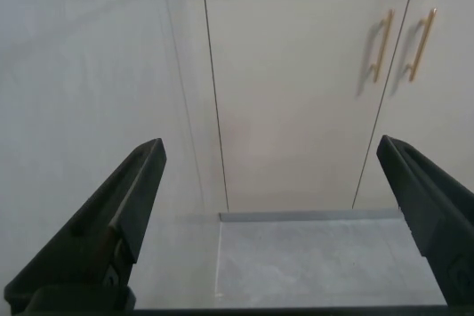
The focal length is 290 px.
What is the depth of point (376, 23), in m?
0.57
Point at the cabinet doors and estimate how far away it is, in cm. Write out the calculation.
Location: (297, 101)
Endpoints: (217, 103), (377, 103)
Size in pixels = 377 − 217 = 160 px
Physical size ≈ 37.7 cm
Depth = focal length × physical size / size in pixels = 290 × 37.7 / 160 = 68.3 cm
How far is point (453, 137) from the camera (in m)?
0.75
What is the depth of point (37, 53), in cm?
16.5
